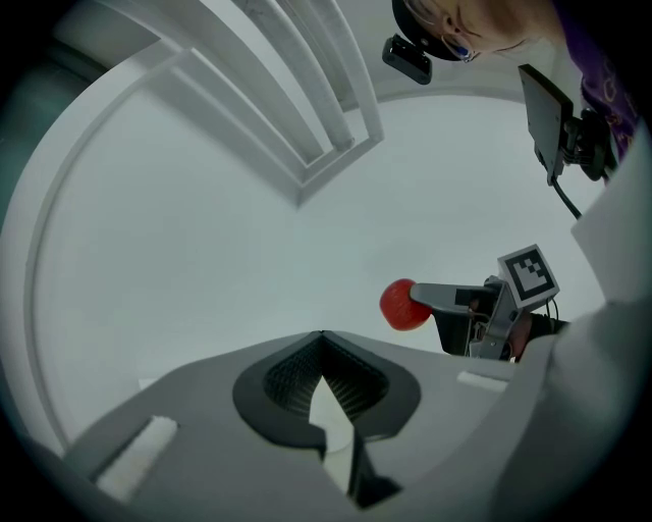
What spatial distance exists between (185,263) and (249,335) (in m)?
0.38

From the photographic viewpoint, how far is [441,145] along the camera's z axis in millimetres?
574

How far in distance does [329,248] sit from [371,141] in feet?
2.31

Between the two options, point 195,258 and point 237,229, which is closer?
point 195,258

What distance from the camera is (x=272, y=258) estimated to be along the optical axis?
70.9 centimetres

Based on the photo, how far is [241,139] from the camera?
19.80 inches

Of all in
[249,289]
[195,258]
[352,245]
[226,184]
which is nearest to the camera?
[195,258]

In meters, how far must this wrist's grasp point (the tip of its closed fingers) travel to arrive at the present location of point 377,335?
0.55

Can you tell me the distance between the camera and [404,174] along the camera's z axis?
0.64 metres

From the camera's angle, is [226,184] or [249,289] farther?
[249,289]

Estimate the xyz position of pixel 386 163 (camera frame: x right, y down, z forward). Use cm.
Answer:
(31.7, -50.2, 69.9)

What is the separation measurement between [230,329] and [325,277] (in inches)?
17.91

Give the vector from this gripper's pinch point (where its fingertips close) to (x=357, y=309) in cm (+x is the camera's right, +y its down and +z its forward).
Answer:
(12.2, 15.6, 50.9)

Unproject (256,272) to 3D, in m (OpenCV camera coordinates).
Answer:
(-0.297, 0.057, 0.621)

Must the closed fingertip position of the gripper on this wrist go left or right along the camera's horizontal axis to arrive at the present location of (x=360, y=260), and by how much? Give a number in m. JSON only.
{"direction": "right", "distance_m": 0.141}

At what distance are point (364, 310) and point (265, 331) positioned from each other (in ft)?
1.52

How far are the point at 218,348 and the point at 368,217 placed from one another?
814mm

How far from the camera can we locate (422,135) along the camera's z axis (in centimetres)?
63.5

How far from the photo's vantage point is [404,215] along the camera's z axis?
23.99 inches

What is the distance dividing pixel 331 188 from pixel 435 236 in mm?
582

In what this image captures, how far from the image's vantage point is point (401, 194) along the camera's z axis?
63.3 cm

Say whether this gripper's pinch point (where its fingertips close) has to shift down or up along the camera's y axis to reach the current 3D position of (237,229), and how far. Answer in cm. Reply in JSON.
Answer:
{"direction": "up", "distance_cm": 16.7}

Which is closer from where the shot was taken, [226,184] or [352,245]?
[226,184]

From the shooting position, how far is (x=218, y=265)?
47.0 centimetres

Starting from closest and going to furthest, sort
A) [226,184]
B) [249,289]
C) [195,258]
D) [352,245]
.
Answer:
[195,258], [226,184], [249,289], [352,245]

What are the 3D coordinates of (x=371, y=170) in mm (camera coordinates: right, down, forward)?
(239, -469, 730)

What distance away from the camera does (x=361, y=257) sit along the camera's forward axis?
0.66 meters
